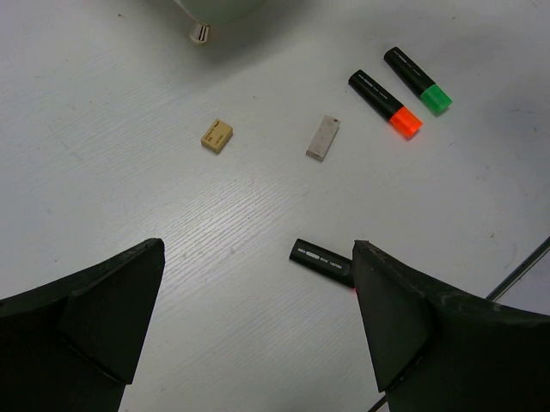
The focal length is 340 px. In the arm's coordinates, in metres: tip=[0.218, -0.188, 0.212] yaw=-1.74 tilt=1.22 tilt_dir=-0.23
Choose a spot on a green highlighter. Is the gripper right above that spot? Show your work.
Green highlighter: pixel (418, 81)
Where the gripper would land: (236, 290)
Gap right in the picture ~ 0.222 m
Gap up in the picture ~ 0.260 m
Picture right, in the arm's axes = (cos(yaw), sin(yaw)) = (cos(-1.74), sin(-1.74)) = (-0.168, -0.986)
Picture up, in the arm's axes = (-sin(yaw), cos(yaw)) = (0.986, -0.168)
Move = gap right * picture right + gap up * picture up = 0.222 * (-0.168, -0.986) + 0.260 * (0.986, -0.168) = (0.219, -0.263) m
Goal = tip + move = (0.218, -0.188) + (0.219, -0.263) = (0.437, -0.451) m
Distance to move = sqrt(0.219**2 + (-0.263)**2) = 0.342 m
Lined up (within 0.02 m)? 0.342 >= 0.02, so no
